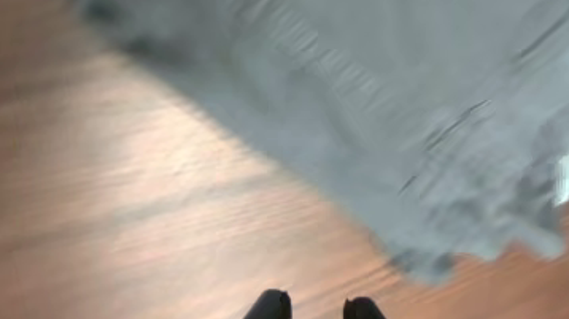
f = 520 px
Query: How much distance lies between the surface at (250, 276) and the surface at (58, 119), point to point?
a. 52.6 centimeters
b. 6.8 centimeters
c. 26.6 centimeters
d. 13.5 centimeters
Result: d
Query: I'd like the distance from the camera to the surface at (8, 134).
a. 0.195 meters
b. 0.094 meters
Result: a
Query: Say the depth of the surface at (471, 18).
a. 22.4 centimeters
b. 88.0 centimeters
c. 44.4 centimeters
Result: a
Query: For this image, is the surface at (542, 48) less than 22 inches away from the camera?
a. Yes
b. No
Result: a
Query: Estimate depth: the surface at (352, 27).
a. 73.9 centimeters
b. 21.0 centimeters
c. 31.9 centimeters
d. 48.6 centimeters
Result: b
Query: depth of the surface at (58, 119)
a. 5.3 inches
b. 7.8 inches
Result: b
